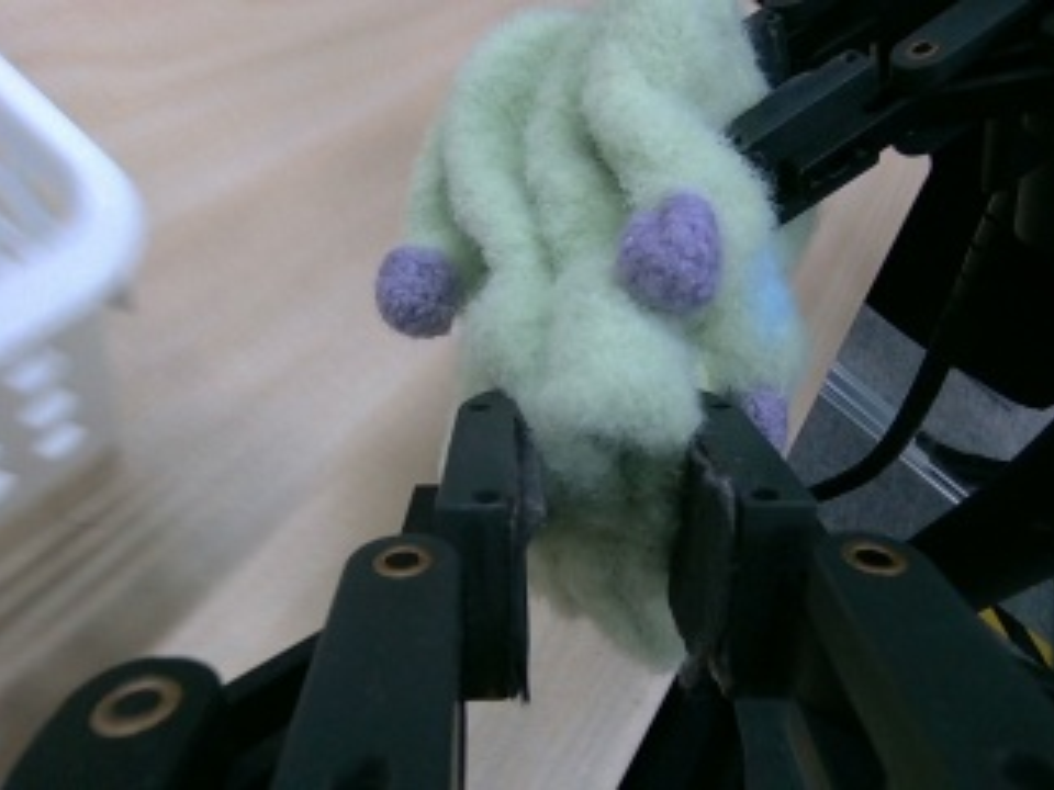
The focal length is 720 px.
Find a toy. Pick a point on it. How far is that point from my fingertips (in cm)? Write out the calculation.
Where the fingertips would meet: at (601, 436), depth ≈ 11.2 cm
Toy: at (601, 255), depth ≈ 12.0 cm
Ahead = object depth − fingertip depth = 12.0 − 11.2 = 0.8 cm
Right of the fingertips ≈ 0.1 cm
Down from the fingertips ≈ -3.0 cm
Total distance = √(ahead² + right² + down²) = √(0.8² + 0.1² + (-3.0)²) = 3.1 cm
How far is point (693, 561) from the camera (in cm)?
8.6
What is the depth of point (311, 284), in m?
0.216
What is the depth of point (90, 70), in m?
0.226
